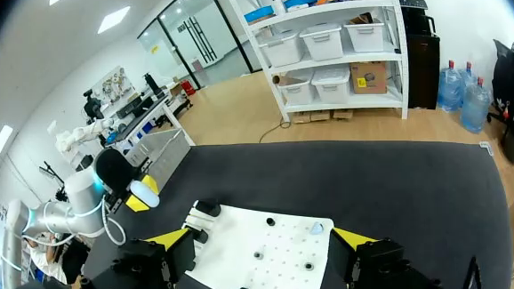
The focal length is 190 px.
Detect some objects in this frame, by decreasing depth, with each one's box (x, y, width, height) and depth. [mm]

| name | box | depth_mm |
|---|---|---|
| brown cardboard box | [293, 112, 18, 12] | 1743 |
| brown cardboard box | [310, 110, 21, 12] | 1638 |
| white plastic storage bin | [278, 68, 39, 37] | 1579 |
| brown cardboard box | [333, 109, 20, 10] | 1560 |
| white plastic storage bin | [312, 65, 38, 39] | 1339 |
| brown cardboard box | [350, 62, 37, 32] | 1290 |
| white metal shelf | [285, 83, 118, 30] | 1267 |
| white plastic storage bin | [260, 30, 43, 37] | 1235 |
| blue plastic tray | [244, 5, 30, 17] | 1144 |
| white metal shelf | [269, 42, 133, 32] | 1103 |
| white plastic storage bin | [300, 23, 43, 37] | 1067 |
| white plastic storage bin | [344, 21, 40, 31] | 973 |

